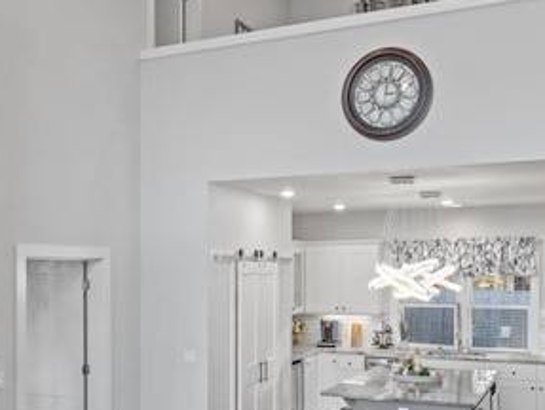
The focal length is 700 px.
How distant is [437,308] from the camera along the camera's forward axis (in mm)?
9054

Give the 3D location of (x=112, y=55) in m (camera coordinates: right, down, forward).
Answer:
(-1.37, -1.26, 6.18)

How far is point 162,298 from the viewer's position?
6199 millimetres

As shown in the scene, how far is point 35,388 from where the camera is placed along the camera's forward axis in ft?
19.4

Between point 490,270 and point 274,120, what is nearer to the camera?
point 274,120

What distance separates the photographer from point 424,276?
6488 millimetres

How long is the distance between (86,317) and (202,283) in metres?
1.02

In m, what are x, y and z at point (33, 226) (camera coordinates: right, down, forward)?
(-1.74, 0.17, 5.11)

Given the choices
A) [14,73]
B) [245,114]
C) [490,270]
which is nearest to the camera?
[14,73]

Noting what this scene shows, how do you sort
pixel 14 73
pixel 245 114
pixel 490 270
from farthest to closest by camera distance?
pixel 490 270 → pixel 245 114 → pixel 14 73

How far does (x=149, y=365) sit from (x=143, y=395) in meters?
0.28

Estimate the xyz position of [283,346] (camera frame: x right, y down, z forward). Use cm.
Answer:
(12, 155, 756)

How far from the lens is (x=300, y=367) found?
872cm

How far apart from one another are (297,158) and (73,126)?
1801mm

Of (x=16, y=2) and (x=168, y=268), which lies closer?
(x=16, y=2)

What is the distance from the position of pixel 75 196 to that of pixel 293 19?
5.44 m

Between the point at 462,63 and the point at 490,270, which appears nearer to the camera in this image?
the point at 462,63

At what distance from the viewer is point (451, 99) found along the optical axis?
5.32 meters

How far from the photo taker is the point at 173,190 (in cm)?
628

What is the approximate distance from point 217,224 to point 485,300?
13.7ft

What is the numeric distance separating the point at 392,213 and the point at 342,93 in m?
3.93

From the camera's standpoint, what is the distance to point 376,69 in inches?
219

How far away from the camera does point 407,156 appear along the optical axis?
544 cm
